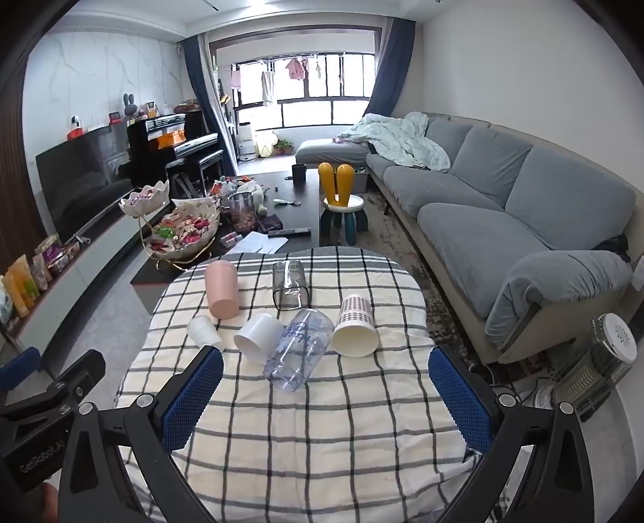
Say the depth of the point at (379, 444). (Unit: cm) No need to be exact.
~27 centimetres
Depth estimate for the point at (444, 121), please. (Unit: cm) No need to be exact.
~185 centimetres
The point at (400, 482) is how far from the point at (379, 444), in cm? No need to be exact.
~6 centimetres
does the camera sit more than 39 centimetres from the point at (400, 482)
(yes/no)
no
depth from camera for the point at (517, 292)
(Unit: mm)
~463 millimetres
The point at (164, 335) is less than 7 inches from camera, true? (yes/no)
no
